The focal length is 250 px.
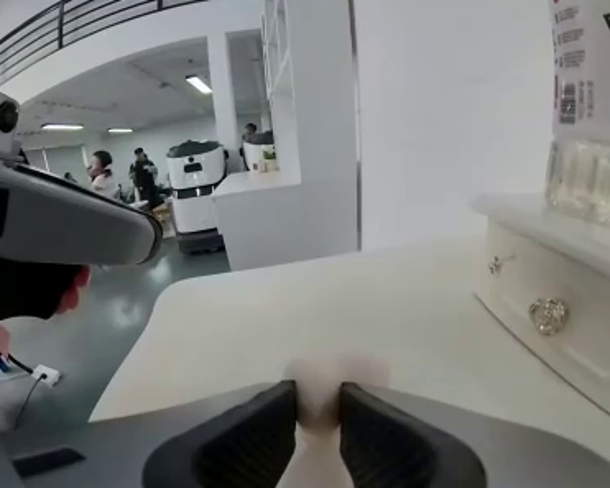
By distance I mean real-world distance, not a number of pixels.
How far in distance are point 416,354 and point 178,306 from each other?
216mm

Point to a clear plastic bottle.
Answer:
(589, 68)

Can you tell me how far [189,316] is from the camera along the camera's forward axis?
211 mm

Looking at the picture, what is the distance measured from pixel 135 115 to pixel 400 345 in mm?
4785

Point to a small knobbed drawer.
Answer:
(589, 329)

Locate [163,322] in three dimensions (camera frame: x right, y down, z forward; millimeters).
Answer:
(-130, 70, 204)

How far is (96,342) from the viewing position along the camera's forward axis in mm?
1225

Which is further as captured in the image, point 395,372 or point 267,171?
point 267,171

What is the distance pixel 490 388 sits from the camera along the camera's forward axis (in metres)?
0.109

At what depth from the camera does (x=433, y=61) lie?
43.3 centimetres

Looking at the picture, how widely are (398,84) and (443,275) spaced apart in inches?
23.73

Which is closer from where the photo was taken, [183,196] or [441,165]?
[441,165]

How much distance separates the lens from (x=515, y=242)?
0.452 ft

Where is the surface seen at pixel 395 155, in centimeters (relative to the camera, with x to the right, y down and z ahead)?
(26.0, -26.2, 67.8)

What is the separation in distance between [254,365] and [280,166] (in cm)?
149.6

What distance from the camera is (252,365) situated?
0.504ft

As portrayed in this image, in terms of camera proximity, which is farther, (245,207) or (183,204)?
(183,204)

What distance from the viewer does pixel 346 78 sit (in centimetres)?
84.5

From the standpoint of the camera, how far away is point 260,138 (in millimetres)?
1985
